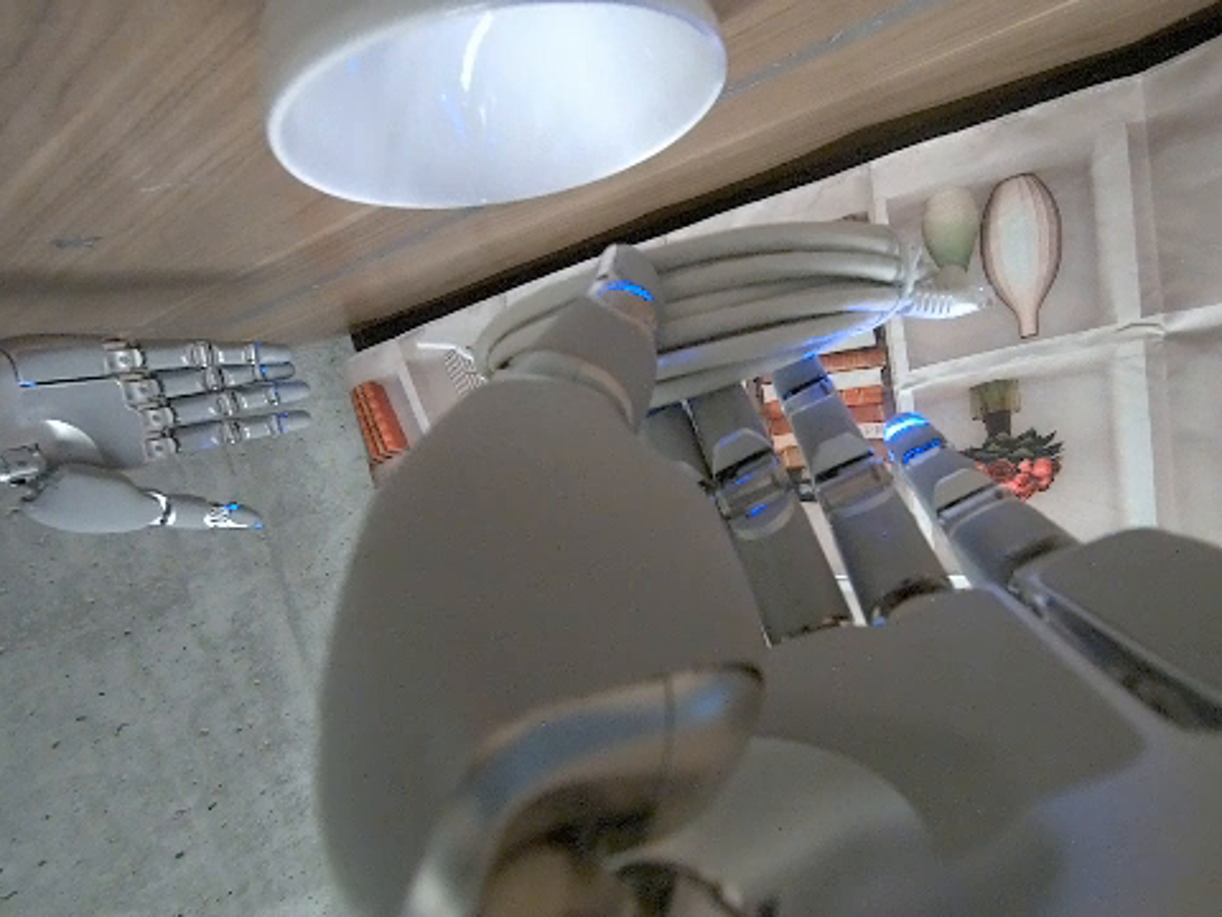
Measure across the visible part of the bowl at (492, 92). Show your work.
Actual span ≈ 13.2 cm
Edge pixels: (266, 104), (714, 104)
Apparent span = 714 - 266 = 448 px
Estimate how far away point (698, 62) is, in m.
0.176
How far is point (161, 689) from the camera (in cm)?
73.1
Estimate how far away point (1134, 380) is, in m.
0.489
